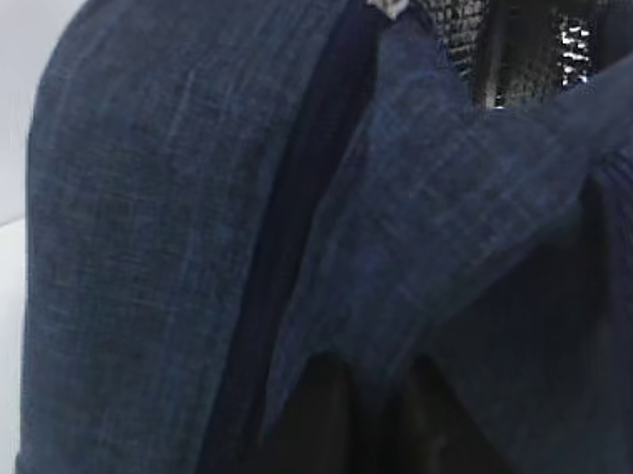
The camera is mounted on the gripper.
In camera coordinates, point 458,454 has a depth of 90 mm.
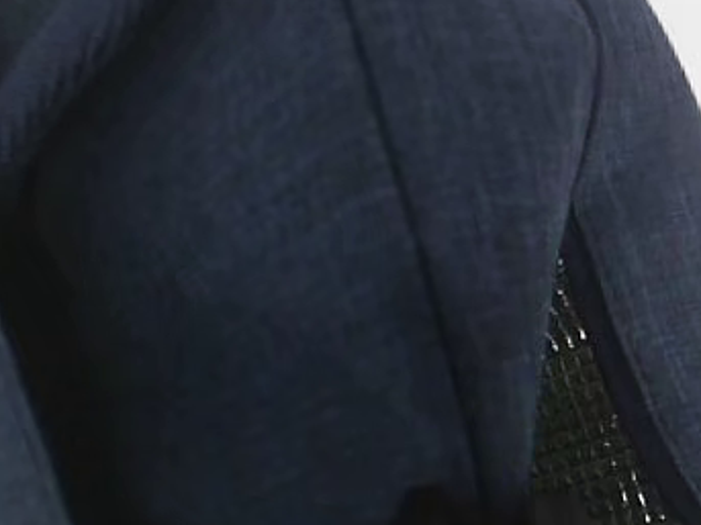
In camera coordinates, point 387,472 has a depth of 115 mm.
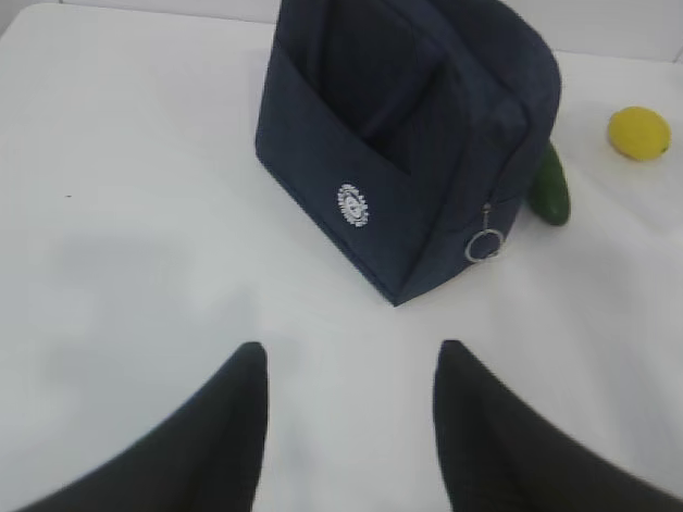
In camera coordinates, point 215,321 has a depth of 390 mm.
